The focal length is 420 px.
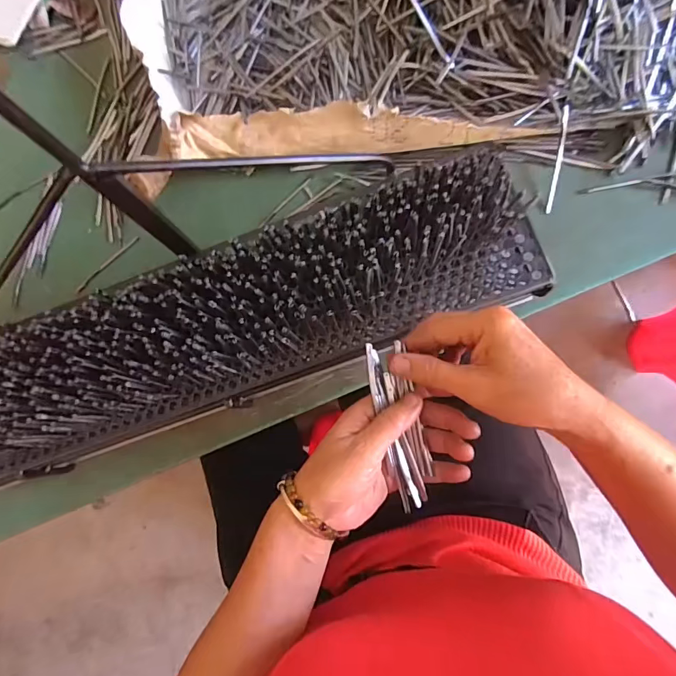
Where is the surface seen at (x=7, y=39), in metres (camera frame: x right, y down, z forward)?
(-0.426, -0.383, 0.520)

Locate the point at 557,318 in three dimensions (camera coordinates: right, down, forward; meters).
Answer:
(0.528, -0.046, 1.066)

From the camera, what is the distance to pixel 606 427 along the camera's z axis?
26.6cm

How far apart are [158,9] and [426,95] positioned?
0.353m

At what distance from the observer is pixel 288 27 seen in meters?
0.505

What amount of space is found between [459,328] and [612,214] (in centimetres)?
29.5

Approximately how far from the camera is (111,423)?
1.258ft

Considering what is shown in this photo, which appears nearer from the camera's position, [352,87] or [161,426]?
[161,426]

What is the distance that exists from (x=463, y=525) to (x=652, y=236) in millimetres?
362

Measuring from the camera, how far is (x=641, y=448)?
0.269 metres

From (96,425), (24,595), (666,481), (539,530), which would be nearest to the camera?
(666,481)

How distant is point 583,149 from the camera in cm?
48.0

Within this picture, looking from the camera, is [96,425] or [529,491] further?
[529,491]

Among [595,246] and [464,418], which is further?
[595,246]

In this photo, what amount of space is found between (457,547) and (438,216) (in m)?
0.299

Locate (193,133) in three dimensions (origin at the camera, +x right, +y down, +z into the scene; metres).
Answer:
(-0.166, -0.232, 0.473)

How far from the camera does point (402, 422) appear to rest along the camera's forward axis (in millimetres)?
302

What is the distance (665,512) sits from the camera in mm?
284

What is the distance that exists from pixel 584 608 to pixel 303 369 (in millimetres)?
253

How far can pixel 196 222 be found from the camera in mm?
493

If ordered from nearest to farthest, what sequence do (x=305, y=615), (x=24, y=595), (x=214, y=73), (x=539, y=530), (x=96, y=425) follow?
(x=305, y=615) → (x=96, y=425) → (x=539, y=530) → (x=214, y=73) → (x=24, y=595)

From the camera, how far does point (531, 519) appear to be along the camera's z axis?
44.6 cm

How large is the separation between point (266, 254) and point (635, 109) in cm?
41.0
